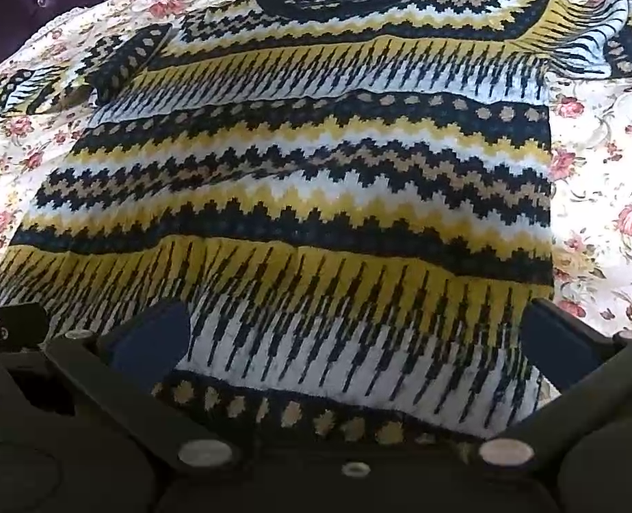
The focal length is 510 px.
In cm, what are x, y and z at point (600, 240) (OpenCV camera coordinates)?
(16.7, -0.5, 27.0)

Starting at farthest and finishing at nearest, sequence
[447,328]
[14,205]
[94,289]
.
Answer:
[14,205]
[94,289]
[447,328]

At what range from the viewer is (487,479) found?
5.4 cm

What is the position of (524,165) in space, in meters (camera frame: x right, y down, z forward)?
(0.124, -0.052, 0.283)

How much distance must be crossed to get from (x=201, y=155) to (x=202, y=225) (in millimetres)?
75

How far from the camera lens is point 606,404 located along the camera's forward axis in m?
0.065

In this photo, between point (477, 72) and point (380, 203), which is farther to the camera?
point (477, 72)

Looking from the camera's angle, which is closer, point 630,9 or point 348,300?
point 348,300

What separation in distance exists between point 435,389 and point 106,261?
8.49 inches

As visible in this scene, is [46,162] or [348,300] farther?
[46,162]

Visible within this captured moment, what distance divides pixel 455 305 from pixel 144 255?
18.5cm

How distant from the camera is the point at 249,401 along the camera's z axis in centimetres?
22.2

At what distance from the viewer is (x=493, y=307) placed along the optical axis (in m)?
0.234

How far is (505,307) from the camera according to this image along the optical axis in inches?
9.16

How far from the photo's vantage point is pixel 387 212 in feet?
0.886

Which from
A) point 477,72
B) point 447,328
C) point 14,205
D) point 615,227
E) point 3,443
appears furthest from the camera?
point 14,205

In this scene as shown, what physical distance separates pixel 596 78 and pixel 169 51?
39.0 centimetres

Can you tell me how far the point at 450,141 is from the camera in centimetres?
29.3

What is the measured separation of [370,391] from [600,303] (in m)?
0.130

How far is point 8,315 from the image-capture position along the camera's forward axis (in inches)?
6.52

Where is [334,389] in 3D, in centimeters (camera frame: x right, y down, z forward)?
(0.7, 5.8, 21.6)

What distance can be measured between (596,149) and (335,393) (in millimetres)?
216

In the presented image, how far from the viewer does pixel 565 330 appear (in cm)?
10.1
